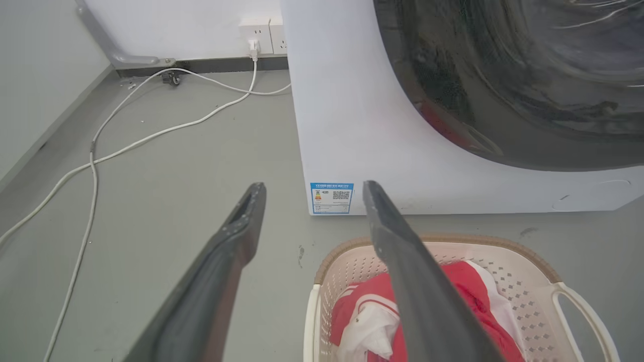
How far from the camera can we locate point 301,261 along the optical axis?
0.477 meters

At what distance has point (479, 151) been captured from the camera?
275 millimetres

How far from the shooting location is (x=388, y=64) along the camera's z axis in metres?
0.223

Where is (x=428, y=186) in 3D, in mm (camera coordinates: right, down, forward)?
(175, 21, 402)

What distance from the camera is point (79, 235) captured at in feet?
1.797

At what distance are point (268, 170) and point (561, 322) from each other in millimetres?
577

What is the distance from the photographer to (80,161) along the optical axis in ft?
2.263

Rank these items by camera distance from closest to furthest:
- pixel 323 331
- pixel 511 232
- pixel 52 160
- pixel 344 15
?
pixel 344 15 < pixel 323 331 < pixel 511 232 < pixel 52 160

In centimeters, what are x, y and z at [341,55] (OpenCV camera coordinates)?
(1.9, -10.5, 22.0)

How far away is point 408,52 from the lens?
0.613 feet

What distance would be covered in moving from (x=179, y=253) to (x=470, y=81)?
0.570 meters

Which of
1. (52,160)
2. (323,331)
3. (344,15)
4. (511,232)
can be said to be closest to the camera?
(344,15)

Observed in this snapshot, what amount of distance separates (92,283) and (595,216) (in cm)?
103.9

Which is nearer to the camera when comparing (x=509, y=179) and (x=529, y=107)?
(x=529, y=107)

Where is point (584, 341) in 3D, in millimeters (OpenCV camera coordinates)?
(416, 265, 357)

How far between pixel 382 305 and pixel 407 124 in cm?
25.2

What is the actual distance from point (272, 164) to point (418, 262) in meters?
0.594

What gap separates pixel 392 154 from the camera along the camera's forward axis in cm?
33.5

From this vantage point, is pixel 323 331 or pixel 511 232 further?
pixel 511 232

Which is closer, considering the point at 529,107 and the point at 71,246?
the point at 529,107

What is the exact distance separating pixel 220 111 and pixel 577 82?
0.805 metres

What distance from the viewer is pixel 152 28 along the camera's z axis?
797mm

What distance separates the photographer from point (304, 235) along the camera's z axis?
0.510 m
